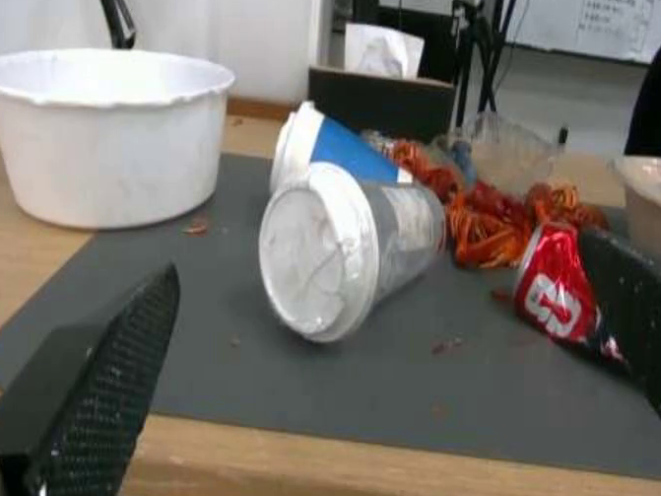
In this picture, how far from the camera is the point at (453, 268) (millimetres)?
439 millimetres
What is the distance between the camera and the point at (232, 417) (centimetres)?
26.6 centimetres
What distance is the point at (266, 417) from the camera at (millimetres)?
268 millimetres
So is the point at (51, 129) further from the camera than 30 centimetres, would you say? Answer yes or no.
yes
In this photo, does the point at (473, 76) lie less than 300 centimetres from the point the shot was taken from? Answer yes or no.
yes
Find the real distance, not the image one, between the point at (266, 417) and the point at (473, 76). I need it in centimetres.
251.5 centimetres
